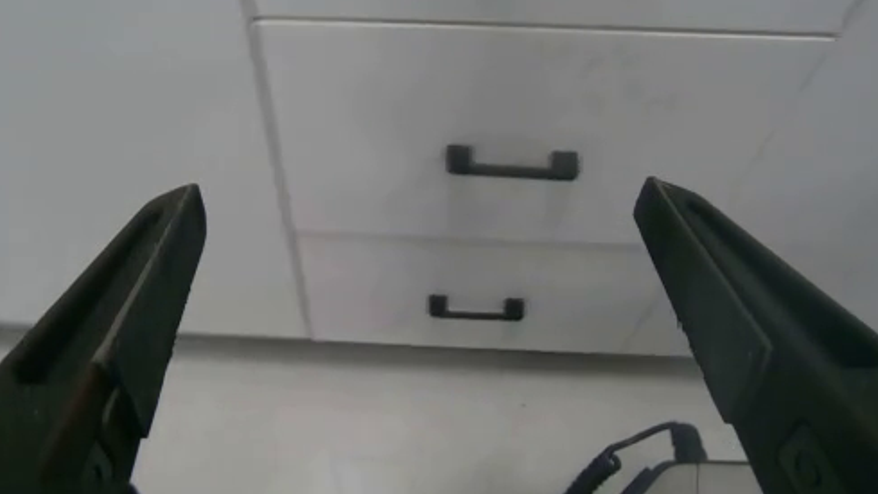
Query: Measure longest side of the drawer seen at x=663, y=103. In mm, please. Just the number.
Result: 366
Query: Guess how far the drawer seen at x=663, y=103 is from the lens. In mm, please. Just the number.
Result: 412
